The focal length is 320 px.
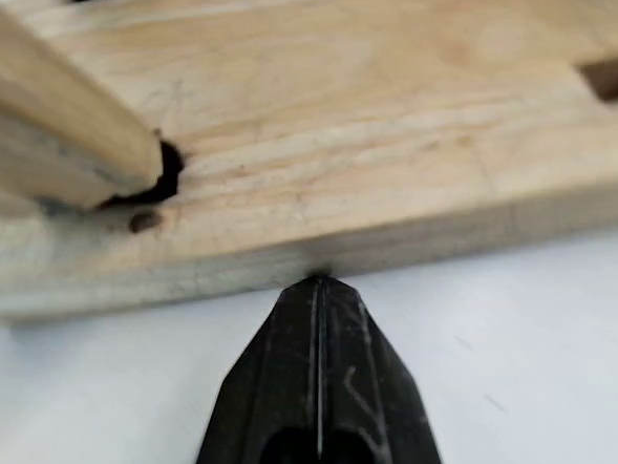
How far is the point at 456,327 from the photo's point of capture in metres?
0.08

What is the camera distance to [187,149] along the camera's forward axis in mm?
89

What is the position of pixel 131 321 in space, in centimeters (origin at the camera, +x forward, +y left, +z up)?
(9.0, 5.1, -2.6)

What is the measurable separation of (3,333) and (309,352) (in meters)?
0.10

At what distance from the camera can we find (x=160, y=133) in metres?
0.09

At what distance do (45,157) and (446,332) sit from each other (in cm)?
10.0

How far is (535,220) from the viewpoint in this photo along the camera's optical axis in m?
0.08

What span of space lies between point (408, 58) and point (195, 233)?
0.258 feet

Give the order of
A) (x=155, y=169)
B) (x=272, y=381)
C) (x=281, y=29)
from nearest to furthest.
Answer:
(x=272, y=381), (x=155, y=169), (x=281, y=29)

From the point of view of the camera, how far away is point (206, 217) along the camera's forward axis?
0.08m

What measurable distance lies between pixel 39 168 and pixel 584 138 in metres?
0.12

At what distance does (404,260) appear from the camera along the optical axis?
8.5 cm

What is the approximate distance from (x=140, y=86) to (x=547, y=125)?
4.55 inches

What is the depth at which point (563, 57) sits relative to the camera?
0.09 metres

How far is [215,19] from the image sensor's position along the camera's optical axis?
0.12 meters

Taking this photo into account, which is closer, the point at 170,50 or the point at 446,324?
the point at 446,324

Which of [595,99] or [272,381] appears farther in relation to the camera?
[595,99]

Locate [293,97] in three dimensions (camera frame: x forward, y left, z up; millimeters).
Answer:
(95, 5, 39)

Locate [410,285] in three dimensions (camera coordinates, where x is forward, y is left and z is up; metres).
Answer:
(0.084, -0.027, -0.014)

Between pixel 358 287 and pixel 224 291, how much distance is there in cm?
3.6

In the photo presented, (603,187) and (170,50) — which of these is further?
(170,50)

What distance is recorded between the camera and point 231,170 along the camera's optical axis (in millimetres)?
84

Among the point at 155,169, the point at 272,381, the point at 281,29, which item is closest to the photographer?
the point at 272,381
